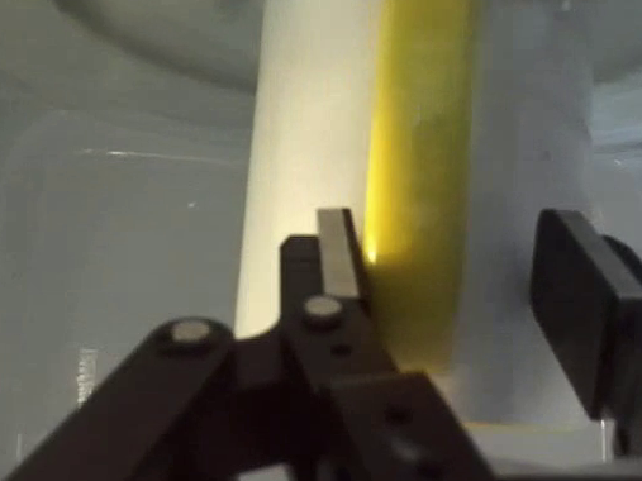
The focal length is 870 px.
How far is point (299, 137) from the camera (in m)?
0.192
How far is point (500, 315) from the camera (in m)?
0.173
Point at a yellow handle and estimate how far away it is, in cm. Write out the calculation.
Pixel: (417, 200)
Endpoints: (369, 159), (468, 165)
Apparent size = sqrt((468 - 369)^2 + (165 - 159)^2) = 99 px
Physical size: about 1.9 cm
Depth = focal length * physical size / apparent size = 870 * 1.9 / 99 = 16.7 cm
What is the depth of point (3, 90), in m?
0.318
